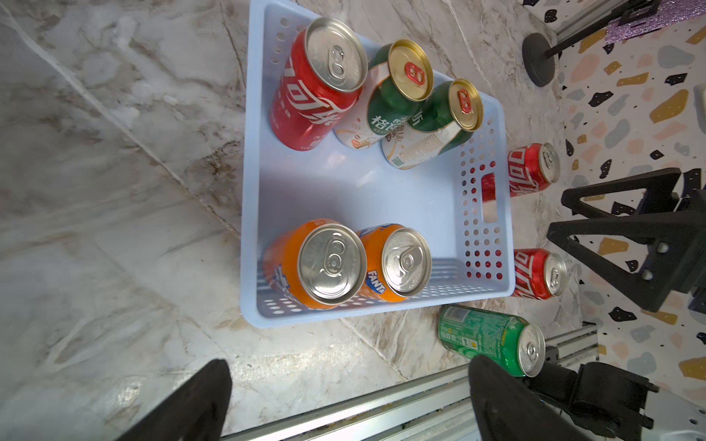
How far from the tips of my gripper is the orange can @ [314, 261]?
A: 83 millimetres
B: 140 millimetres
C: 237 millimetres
A
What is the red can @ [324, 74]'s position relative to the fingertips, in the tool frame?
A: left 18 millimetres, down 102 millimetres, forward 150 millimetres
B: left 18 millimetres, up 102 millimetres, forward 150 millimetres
B
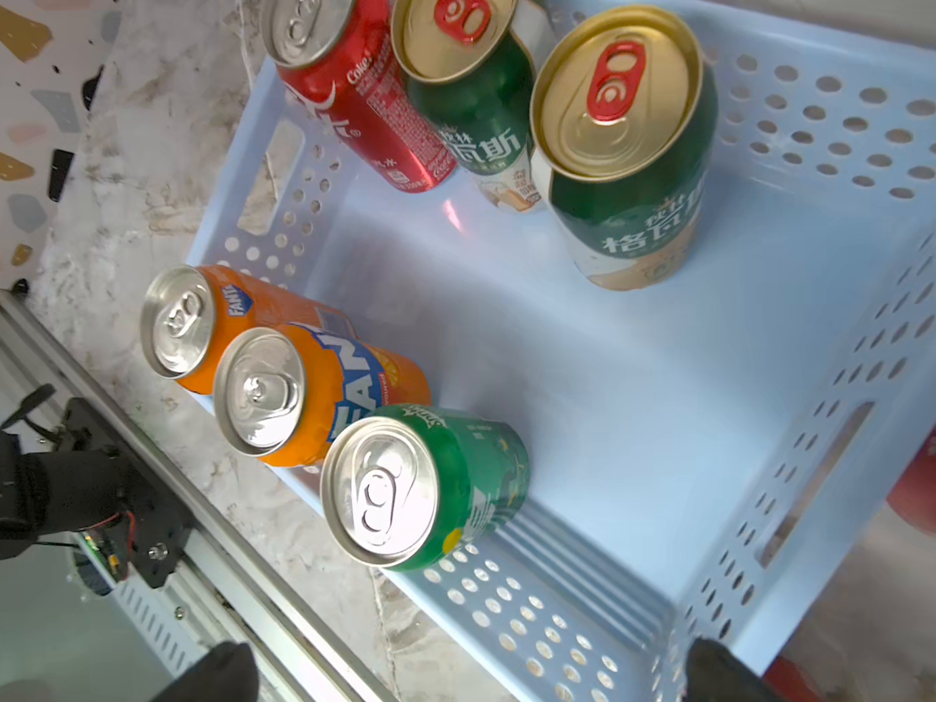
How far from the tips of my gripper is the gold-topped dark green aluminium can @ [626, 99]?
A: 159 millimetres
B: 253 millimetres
A
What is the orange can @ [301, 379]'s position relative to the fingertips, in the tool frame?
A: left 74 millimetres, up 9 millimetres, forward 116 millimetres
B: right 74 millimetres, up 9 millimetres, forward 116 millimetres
A
